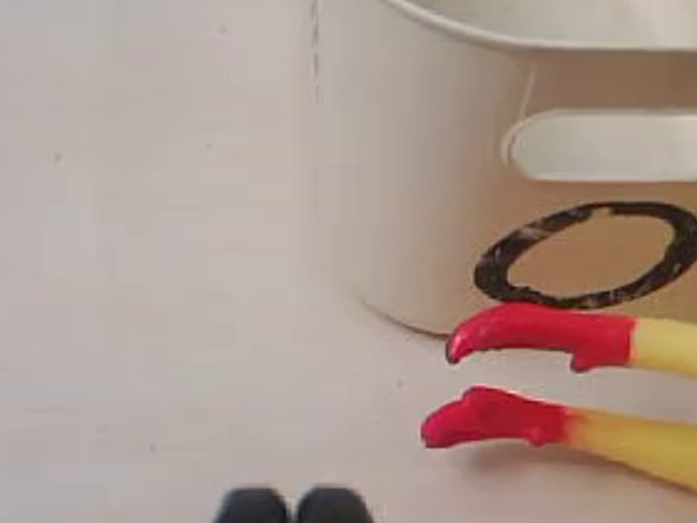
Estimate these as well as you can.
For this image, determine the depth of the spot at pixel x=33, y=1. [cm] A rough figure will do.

49 cm.

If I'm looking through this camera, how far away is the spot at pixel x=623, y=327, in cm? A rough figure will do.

32 cm.

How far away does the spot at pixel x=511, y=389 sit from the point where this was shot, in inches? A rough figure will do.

16 in.

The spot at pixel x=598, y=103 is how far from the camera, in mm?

304 mm.

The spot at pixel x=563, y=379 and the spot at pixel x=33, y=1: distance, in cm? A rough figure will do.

26 cm.

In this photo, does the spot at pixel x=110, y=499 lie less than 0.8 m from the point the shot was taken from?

Yes.

